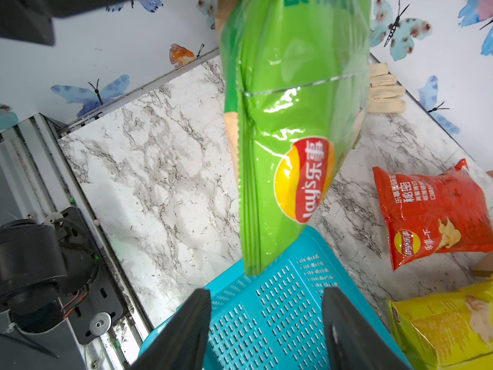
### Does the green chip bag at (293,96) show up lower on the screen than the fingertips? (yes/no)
No.

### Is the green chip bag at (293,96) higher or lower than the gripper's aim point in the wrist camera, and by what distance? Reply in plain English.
Move 8.0 cm up.

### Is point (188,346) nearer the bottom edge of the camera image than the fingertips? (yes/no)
Yes.

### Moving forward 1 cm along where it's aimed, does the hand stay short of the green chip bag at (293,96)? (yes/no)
Yes

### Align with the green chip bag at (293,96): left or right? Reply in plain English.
Confirmed: right.

